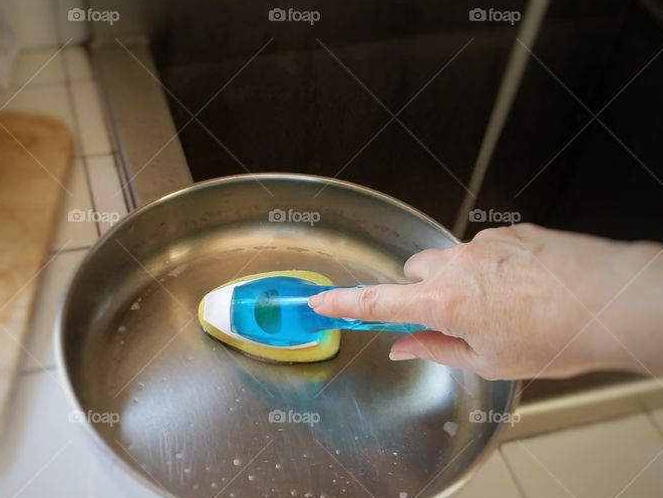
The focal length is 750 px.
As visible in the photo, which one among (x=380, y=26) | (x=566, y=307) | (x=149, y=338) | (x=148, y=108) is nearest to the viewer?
(x=566, y=307)

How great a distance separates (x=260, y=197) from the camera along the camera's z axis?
654 mm

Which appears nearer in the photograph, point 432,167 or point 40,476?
point 40,476

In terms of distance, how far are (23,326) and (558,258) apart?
1.43ft

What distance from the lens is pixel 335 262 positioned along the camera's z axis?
2.22 feet

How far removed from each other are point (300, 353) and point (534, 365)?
7.2 inches

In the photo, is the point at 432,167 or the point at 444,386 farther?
the point at 432,167

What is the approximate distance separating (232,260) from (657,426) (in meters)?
0.40

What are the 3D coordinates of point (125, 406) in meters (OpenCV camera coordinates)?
(-0.16, 0.12, 0.55)

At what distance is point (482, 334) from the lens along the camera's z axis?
1.65 ft

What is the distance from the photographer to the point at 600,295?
0.48 m

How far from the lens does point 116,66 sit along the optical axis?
0.80 m

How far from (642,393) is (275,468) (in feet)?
1.11

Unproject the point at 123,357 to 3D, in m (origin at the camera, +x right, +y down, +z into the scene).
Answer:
(-0.17, 0.09, 0.58)

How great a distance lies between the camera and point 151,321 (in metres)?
0.61

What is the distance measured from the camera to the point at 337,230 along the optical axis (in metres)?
0.68

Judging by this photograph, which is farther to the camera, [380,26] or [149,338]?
[380,26]

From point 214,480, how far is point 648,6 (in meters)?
0.74

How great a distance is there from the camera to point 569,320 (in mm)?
481

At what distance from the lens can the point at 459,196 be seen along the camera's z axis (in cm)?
83

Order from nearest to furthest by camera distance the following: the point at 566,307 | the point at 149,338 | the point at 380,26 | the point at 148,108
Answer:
the point at 566,307, the point at 149,338, the point at 148,108, the point at 380,26

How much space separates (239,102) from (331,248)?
9.2 inches

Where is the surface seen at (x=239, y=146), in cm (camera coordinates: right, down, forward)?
(-10, -11, 80)
